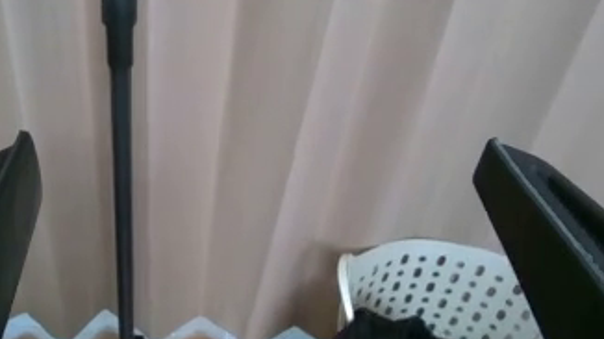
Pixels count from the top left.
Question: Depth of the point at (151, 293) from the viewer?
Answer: 111.2 cm

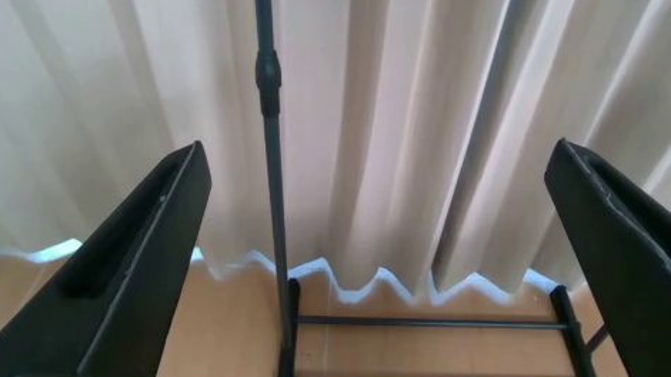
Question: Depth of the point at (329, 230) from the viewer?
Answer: 123.0 cm

